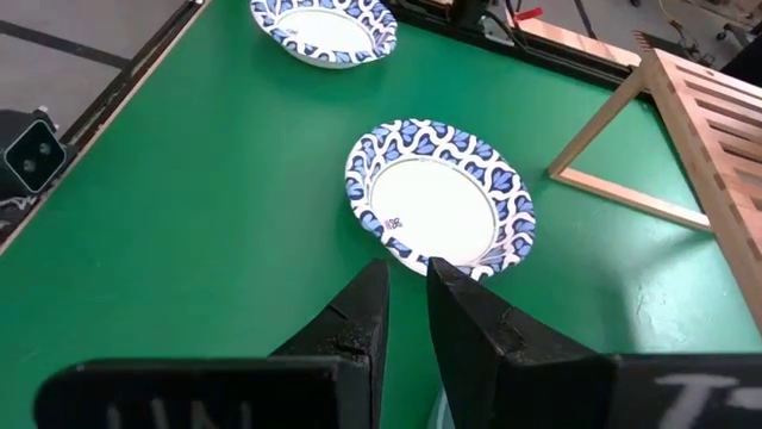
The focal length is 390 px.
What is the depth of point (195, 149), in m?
0.360
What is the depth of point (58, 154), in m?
0.301
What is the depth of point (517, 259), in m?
0.331
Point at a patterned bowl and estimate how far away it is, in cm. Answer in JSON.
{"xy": [441, 200], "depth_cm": 39.7}
